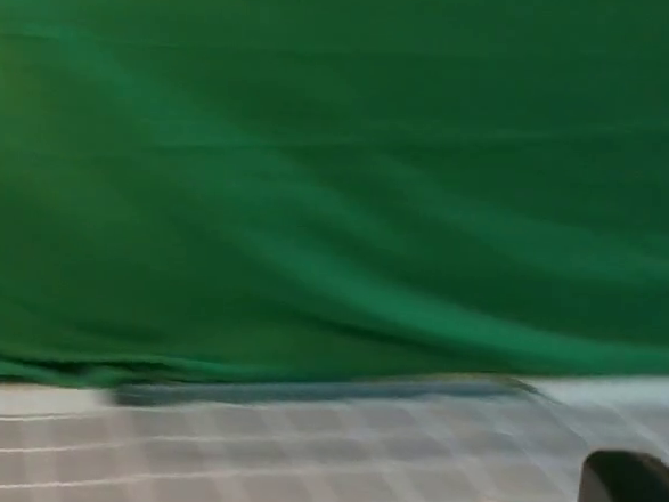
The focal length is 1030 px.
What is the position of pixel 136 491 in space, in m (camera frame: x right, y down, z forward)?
(-0.102, 0.123, 0.522)

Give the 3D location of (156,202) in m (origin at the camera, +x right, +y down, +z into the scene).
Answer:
(-0.110, -0.030, 0.629)

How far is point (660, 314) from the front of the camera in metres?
0.768

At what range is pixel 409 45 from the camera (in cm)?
66.2

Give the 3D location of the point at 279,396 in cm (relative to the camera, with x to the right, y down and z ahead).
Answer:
(-3.5, 9.3, 65.3)

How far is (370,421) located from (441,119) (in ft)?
0.666

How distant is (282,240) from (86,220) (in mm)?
125

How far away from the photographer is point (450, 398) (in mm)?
682

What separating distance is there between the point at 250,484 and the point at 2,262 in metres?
0.207

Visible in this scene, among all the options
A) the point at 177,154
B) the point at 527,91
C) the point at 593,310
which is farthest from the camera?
the point at 593,310

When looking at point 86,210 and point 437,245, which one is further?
point 437,245

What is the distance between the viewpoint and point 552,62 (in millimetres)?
698

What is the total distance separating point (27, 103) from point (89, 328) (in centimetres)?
14.5

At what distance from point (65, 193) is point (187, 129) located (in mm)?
83

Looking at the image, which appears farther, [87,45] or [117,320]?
[117,320]

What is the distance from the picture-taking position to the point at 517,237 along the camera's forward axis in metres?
0.718

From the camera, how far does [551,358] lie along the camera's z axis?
0.738m

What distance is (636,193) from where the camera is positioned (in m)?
0.744

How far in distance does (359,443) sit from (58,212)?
22.7cm

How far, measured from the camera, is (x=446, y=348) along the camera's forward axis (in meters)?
0.715

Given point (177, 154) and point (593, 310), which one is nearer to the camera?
point (177, 154)

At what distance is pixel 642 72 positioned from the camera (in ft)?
2.369

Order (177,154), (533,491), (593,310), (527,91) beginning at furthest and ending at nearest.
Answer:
(593,310) → (527,91) → (177,154) → (533,491)
